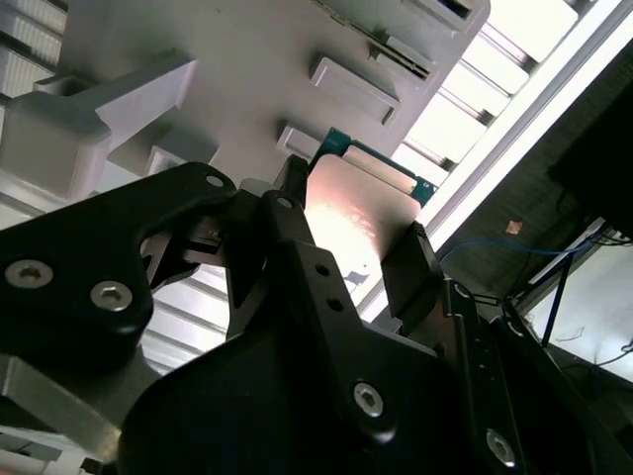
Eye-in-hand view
The depth of point (384, 102) is 24 cm.
Point (470, 88) sits 26 cm from the camera.
Taking depth into account, point (202, 94) and point (84, 160) are 14 cm apart.
The Euclidean distance from point (126, 239) to point (91, 17) measures 22 cm.
The range from the camera to point (126, 239) is 8 cm.
The real-world distance between point (470, 88) and point (384, 102) is approximately 6 cm.
Point (153, 41) is at a depth of 24 cm.
